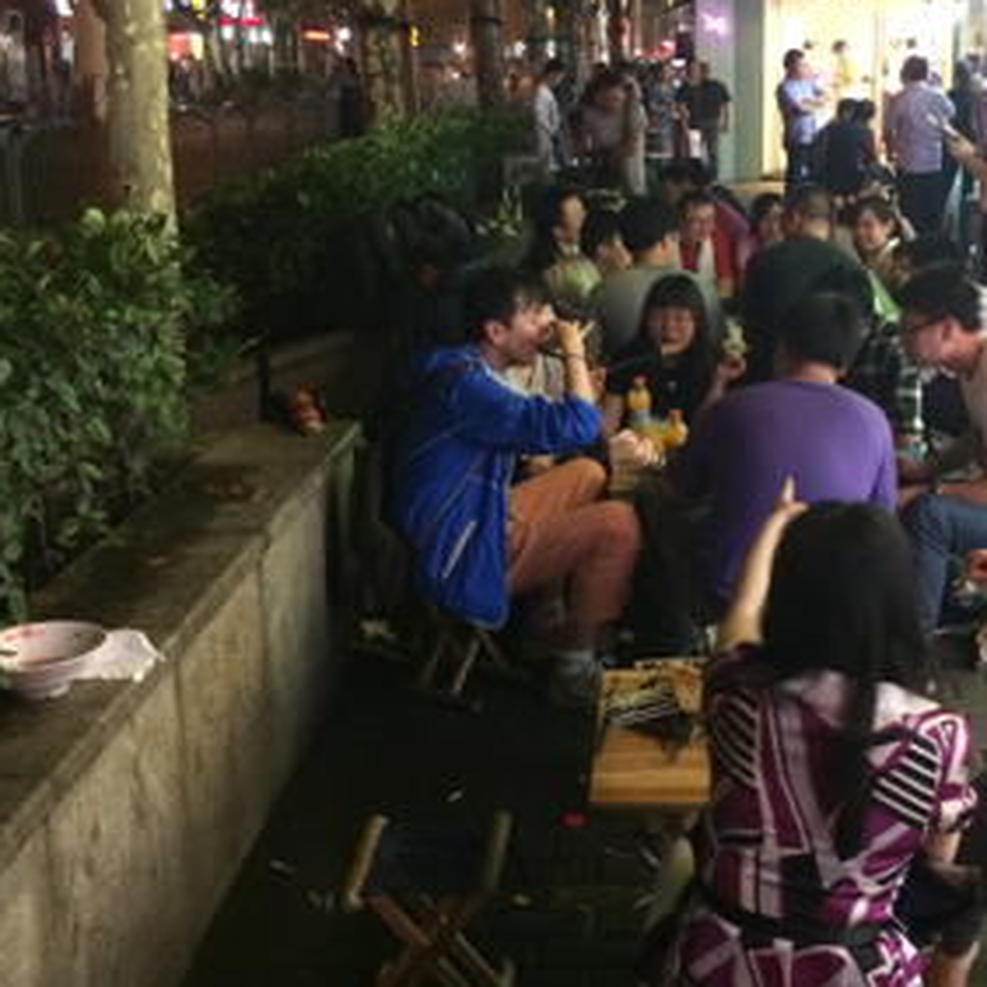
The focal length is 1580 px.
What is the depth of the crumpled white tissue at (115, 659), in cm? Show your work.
Edges: (86, 662), (161, 662)
Actual span ≈ 17.7 cm
Span in the image = 161 - 86 = 75 px
Depth = focal length × actual span / span in the image = 1580 × 17.7 / 75 = 372.9 cm
